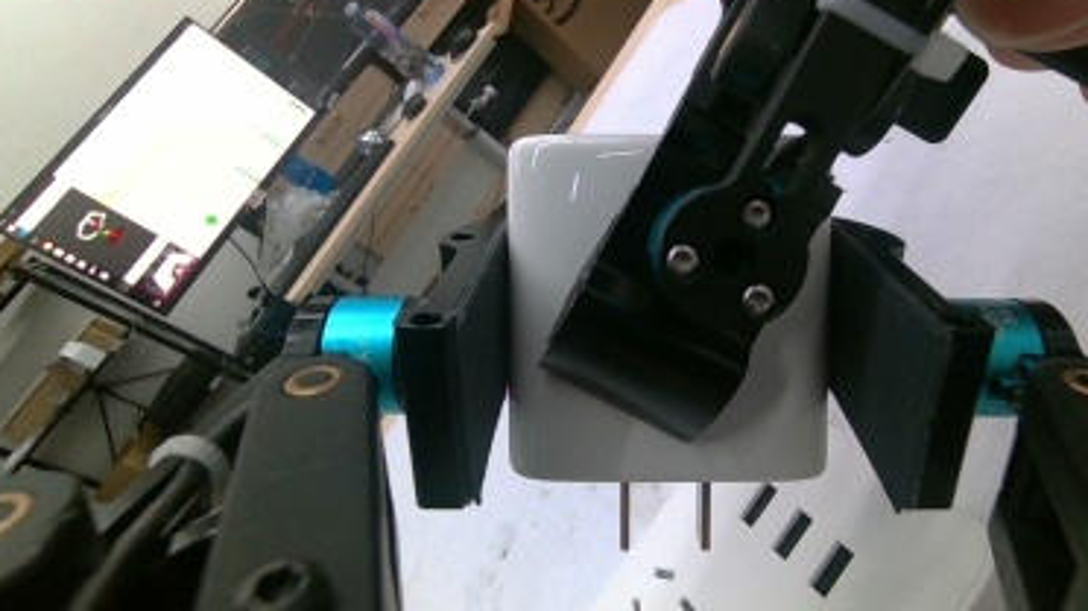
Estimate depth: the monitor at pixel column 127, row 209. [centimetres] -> I'd estimate 141.5 cm.
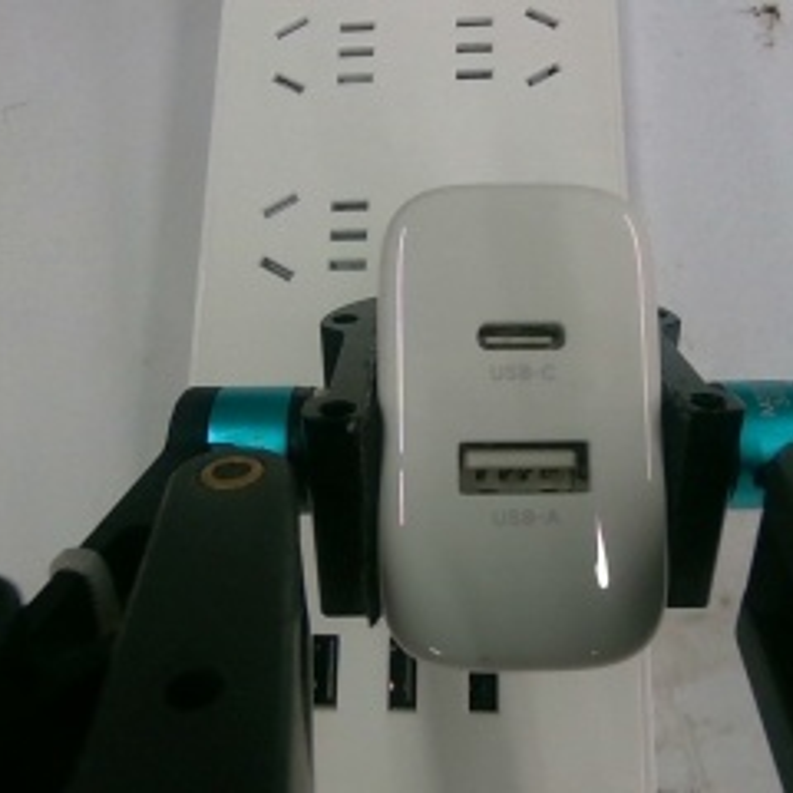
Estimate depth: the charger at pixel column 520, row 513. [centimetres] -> I'd estimate 8.7 cm.
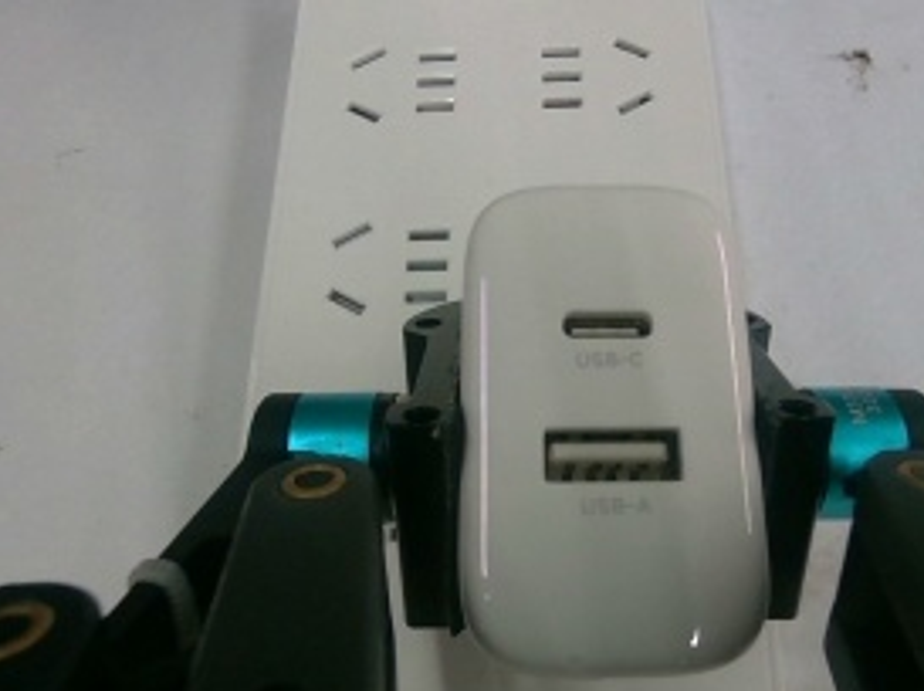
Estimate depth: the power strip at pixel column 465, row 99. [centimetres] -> I'd estimate 14.6 cm.
